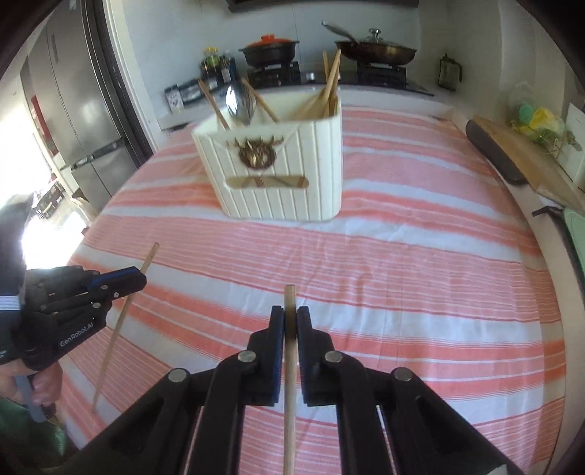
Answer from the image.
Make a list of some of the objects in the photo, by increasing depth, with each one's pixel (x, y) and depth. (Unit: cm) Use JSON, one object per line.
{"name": "white utensil holder", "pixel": [290, 168], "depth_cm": 21.4}
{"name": "metal spoon", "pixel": [241, 103], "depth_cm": 25.9}
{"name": "gas stove", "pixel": [392, 77], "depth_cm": 56.9}
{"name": "gas stove", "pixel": [273, 75], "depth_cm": 68.8}
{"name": "seasoning bottle", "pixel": [229, 70], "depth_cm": 84.3}

